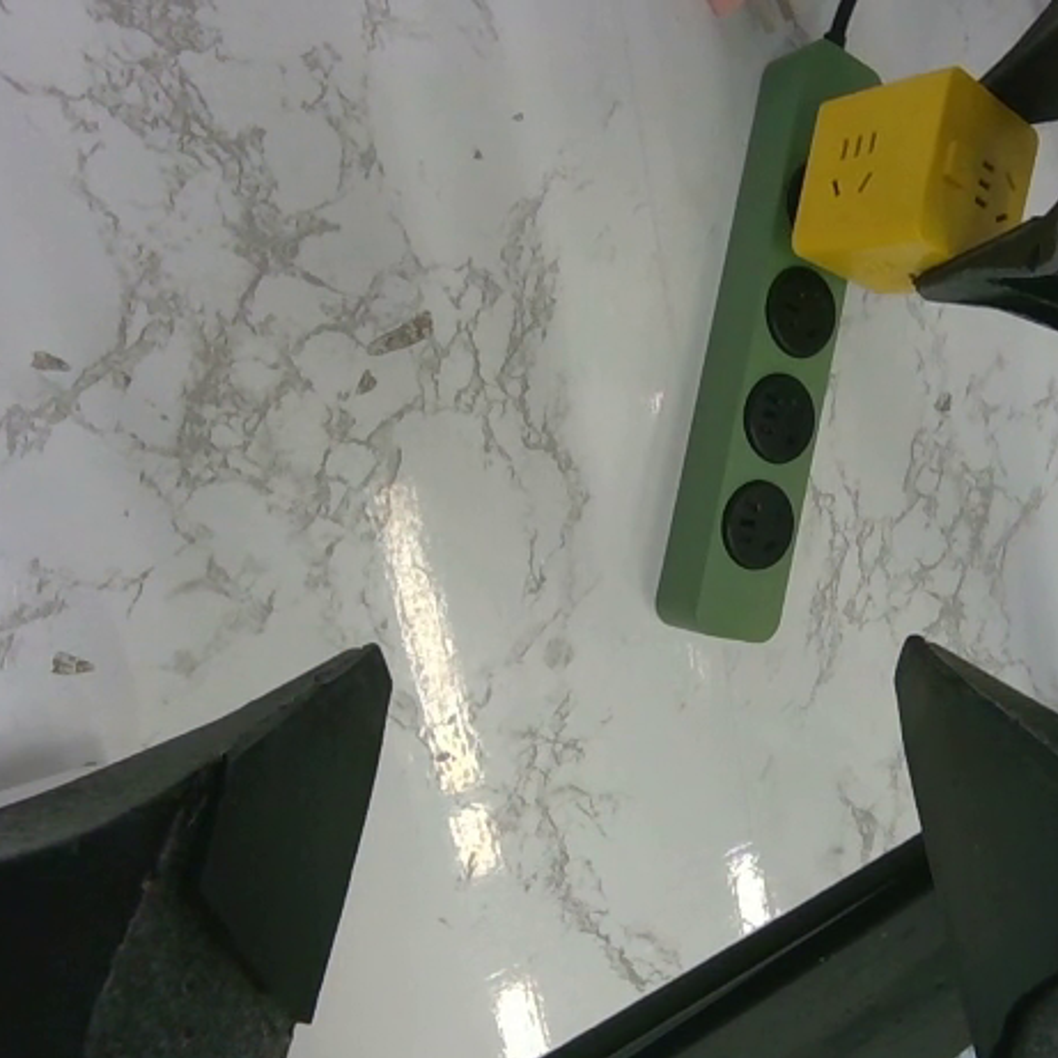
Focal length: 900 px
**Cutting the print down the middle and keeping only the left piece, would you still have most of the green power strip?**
no

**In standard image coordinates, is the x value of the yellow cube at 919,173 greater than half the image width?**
yes

